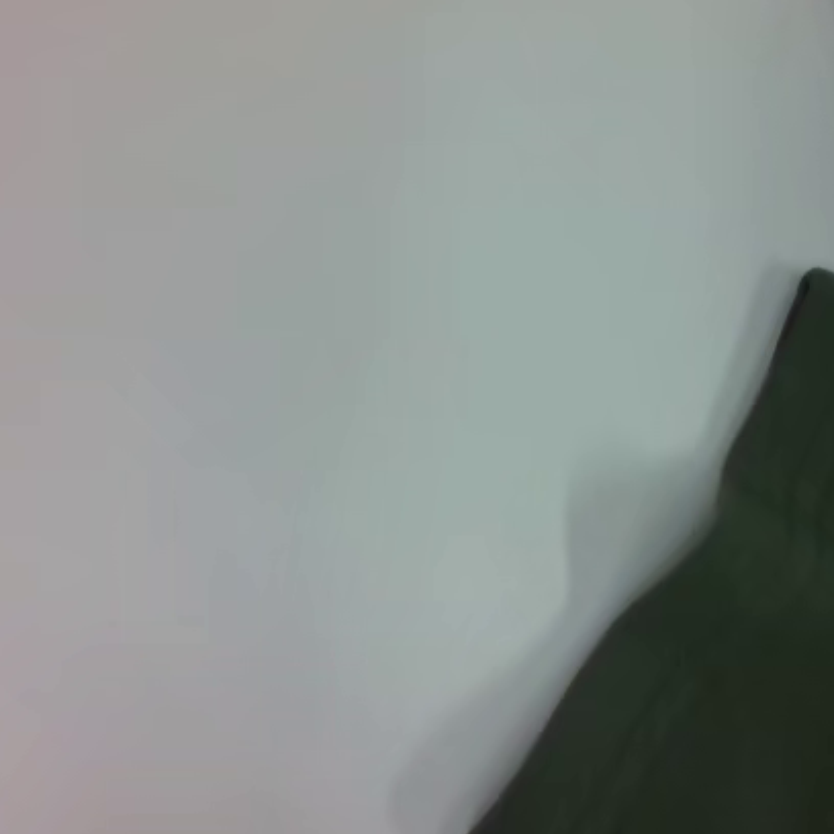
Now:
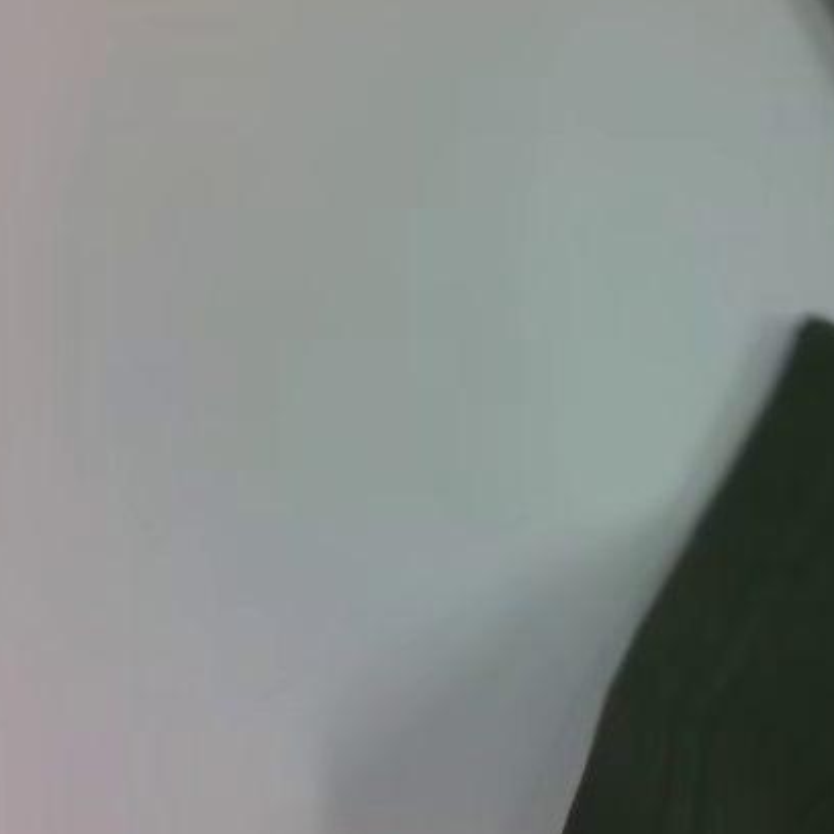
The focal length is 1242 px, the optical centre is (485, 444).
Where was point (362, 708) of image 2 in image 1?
[247, 512]
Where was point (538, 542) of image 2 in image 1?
[461, 380]
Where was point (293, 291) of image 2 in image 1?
[241, 60]
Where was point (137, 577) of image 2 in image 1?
[18, 327]
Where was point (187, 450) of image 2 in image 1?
[95, 204]
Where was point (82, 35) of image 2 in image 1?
out of view
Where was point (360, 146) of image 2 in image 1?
out of view
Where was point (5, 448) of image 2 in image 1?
out of view
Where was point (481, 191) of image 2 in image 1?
[461, 4]
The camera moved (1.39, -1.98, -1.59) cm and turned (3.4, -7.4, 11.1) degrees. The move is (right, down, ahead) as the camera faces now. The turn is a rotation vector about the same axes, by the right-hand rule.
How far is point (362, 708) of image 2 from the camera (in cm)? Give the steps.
Same point in image 1: (247, 512)
Lens distortion: small
With the camera's turn undone = (247, 512) rotated by (-3.4, 7.4, -11.1) degrees = (433, 613)
Shift in y = 613 - 708 = -95 px
Pixels from centre = 613 - 444 = 169 px
Depth = (focal length · move down - pixels from centre · move ahead) / shift = (1242 · (-1.98) - 169 · (-1.59)) / (-95) = (-2459.16 - (-268.71)) / (-95) = -2190.45 / (-95) = 23.1 cm
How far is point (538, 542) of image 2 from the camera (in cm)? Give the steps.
Same point in image 1: (461, 380)
Lens distortion: small
With the camera's turn undone = (461, 380) rotated by (-3.4, 7.4, -11.1) degrees = (616, 444)
Shift in y = 444 - 542 = -98 px
Pixels from centre = 444 - 444 = 0 px
Depth = (focal length · move down - pixels from centre · move ahead) / shift = (1242 · (-1.98) - 0 · (-1.59)) / (-98) = (-2459.16 - 0) / (-98) = -2459.16 / (-98) = 25.1 cm
